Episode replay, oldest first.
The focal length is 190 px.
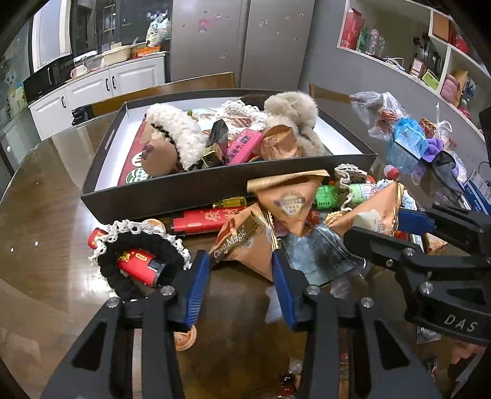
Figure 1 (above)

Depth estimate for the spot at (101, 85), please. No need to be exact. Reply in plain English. The picture puts the spot at (101, 85) at a depth of 94 cm.
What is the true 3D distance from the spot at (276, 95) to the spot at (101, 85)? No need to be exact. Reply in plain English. Between the spot at (276, 95) and the spot at (101, 85), the distance is 157 cm.
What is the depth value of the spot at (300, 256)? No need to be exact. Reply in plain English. The picture puts the spot at (300, 256) at a depth of 14 cm.
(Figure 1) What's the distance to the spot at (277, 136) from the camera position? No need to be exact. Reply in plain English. The distance from the camera to the spot at (277, 136) is 17 cm.
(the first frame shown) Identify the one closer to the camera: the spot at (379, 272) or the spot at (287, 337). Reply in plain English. Looking at the spot at (379, 272) and the spot at (287, 337), the camera sits closer to the spot at (287, 337).
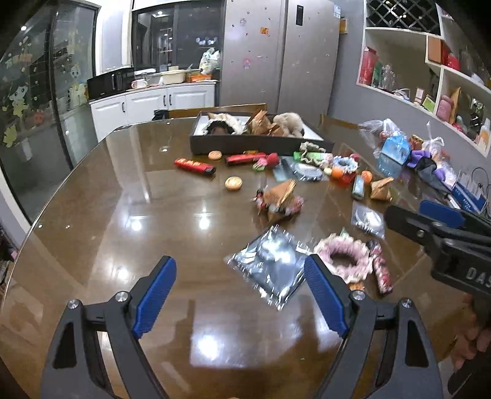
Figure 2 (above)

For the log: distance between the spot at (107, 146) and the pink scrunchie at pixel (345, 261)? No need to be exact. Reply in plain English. The vector from the spot at (107, 146) to the pink scrunchie at pixel (345, 261) has a length of 60 cm.
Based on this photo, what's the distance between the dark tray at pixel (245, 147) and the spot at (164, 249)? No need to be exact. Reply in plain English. From the dark tray at pixel (245, 147) to the spot at (164, 249) it is 26 cm.
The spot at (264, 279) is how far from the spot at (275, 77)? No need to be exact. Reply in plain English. The direct distance between the spot at (275, 77) and the spot at (264, 279) works out to 145 cm.
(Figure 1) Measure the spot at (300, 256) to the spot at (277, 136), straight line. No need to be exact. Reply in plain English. The 3D distance between the spot at (300, 256) and the spot at (277, 136) comes to 11 cm.
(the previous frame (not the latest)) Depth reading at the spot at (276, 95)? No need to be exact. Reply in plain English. The spot at (276, 95) has a depth from the camera of 20 cm.
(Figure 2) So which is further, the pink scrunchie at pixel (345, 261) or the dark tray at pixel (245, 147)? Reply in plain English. Of the pink scrunchie at pixel (345, 261) and the dark tray at pixel (245, 147), the camera is farther from the dark tray.
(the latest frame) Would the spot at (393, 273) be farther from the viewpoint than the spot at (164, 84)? No.
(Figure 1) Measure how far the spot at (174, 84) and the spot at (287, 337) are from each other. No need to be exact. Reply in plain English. The straight-line distance between the spot at (174, 84) and the spot at (287, 337) is 56 cm.
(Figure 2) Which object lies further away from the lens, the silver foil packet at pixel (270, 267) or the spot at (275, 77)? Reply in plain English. Looking at the silver foil packet at pixel (270, 267) and the spot at (275, 77), the one further back is the spot at (275, 77).
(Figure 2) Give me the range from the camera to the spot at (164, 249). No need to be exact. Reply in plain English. Along the camera's viewing axis, the spot at (164, 249) is 20 cm out.
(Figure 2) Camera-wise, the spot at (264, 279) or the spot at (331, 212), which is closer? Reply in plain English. Of the spot at (264, 279) and the spot at (331, 212), the lower depth value goes to the spot at (264, 279).
